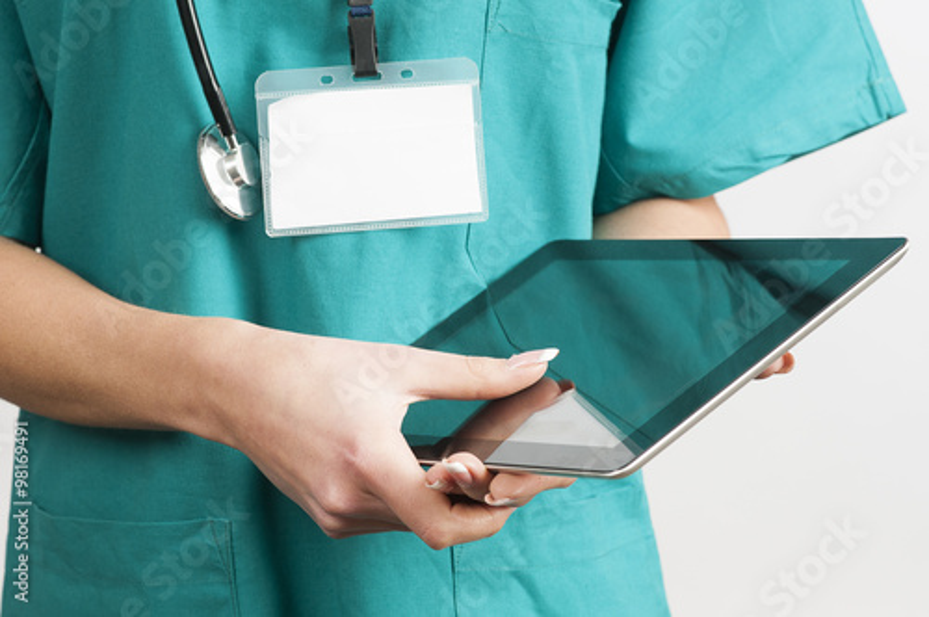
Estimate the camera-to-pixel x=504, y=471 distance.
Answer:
599 mm, roughly.
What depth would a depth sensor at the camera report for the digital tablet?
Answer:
Approximately 672 mm.
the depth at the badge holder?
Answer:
It's 714 mm away.
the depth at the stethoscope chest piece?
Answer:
The depth is 699 mm.
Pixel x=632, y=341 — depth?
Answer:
Estimated at 674 mm.
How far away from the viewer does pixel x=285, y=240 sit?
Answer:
Roughly 718 mm from the viewpoint.
